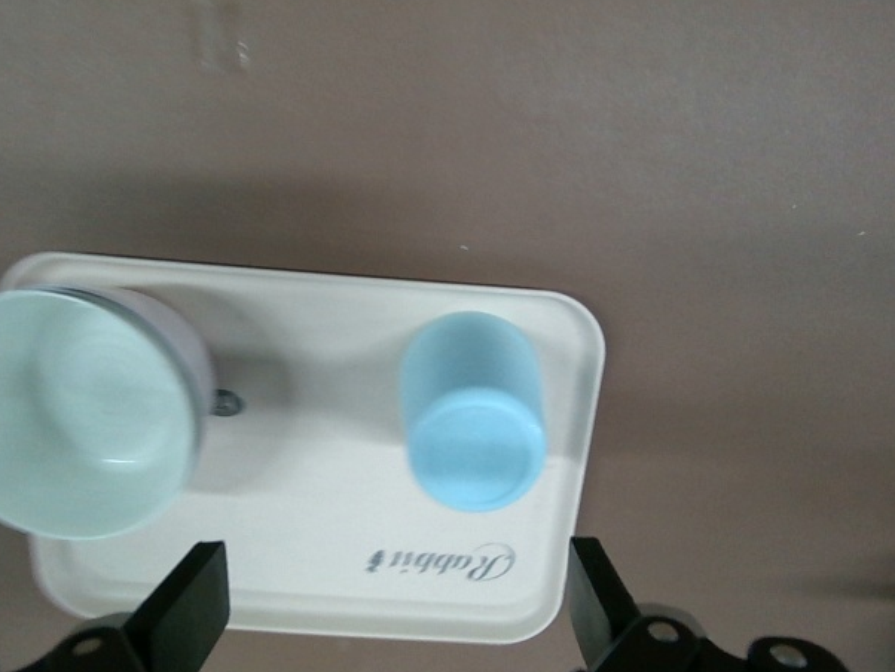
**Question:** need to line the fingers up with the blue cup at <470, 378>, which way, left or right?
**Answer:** right

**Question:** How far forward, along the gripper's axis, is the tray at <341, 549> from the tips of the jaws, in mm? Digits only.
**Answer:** 172

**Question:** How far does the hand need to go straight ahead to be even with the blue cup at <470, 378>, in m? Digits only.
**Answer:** 0.079

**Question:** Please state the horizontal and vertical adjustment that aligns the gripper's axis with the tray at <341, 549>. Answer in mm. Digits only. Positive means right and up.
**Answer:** -47, -83

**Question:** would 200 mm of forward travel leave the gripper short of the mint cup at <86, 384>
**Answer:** No

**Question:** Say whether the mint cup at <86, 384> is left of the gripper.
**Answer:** Yes

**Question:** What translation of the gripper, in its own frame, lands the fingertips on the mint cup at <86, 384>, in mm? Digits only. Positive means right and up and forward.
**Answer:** -170, 24, 132

